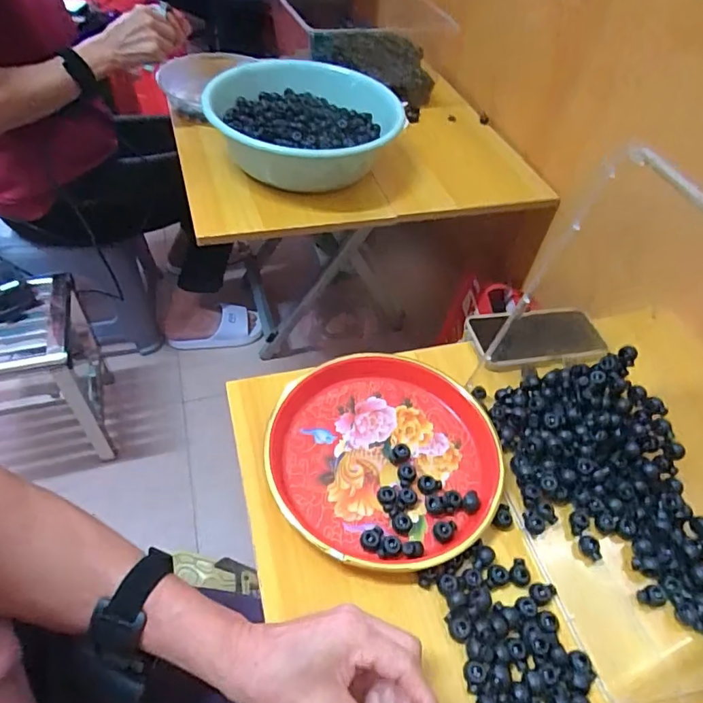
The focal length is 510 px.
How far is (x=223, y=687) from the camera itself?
328 millimetres

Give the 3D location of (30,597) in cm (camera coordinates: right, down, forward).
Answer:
(-20.9, 16.0, 32.9)

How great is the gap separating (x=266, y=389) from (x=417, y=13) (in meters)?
0.70

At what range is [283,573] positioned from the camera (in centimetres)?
42.7

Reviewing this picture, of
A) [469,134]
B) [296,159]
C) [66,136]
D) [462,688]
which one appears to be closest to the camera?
[462,688]

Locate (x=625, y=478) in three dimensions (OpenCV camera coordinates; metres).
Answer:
(0.256, 0.119, 0.472)

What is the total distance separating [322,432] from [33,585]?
0.850ft

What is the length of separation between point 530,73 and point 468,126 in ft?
0.44

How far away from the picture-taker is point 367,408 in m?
0.53

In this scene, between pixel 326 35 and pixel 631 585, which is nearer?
pixel 631 585

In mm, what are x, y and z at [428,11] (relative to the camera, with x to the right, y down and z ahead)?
(125, -553, 822)

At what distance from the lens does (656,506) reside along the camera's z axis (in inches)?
18.03

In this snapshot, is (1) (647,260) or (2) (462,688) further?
(1) (647,260)

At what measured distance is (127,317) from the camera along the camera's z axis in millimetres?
1023

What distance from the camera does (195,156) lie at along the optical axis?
0.79 m

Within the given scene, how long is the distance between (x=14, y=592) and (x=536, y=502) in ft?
1.35

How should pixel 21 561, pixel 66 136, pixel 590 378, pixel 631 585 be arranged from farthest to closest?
1. pixel 66 136
2. pixel 590 378
3. pixel 631 585
4. pixel 21 561

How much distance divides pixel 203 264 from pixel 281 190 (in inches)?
21.57

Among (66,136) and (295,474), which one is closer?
(295,474)

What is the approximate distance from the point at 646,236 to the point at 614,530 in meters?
0.39

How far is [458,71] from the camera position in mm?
949

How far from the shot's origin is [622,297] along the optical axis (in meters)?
0.74

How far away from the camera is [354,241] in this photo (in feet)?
3.24
